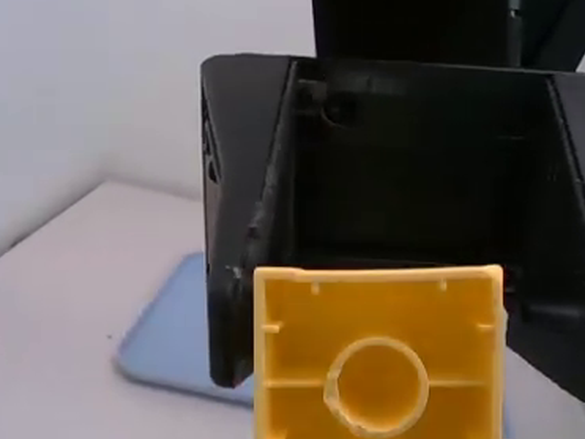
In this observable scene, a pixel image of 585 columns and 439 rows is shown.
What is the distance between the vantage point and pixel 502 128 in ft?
0.472

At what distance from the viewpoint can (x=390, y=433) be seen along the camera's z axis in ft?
0.249

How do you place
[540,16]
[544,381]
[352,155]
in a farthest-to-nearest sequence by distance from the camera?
[544,381], [540,16], [352,155]

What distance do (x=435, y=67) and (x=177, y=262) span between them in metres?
0.675

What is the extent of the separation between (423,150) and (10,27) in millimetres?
644

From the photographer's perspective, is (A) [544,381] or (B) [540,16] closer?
(B) [540,16]

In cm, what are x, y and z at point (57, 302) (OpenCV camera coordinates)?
(-23.9, 8.6, 66.3)

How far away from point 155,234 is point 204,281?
0.475 ft

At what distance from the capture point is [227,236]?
90 mm

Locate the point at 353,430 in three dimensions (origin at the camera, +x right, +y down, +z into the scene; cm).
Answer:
(0.8, 2.7, 7.7)

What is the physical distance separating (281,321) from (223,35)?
85.0cm

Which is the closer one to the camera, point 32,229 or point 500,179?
point 500,179

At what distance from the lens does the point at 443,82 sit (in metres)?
0.143

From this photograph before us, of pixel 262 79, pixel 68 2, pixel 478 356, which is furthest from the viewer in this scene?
pixel 68 2

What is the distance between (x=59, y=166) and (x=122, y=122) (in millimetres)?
128

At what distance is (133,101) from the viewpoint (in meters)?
0.930

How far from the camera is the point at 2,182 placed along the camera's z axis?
73.0 centimetres

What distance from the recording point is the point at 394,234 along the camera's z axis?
0.158 m

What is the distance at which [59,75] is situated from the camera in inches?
31.63

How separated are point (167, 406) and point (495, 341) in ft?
1.655

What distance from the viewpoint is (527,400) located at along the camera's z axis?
643 millimetres

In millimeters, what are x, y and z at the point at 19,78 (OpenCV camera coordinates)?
(-294, -152, 722)

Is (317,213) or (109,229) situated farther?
(109,229)
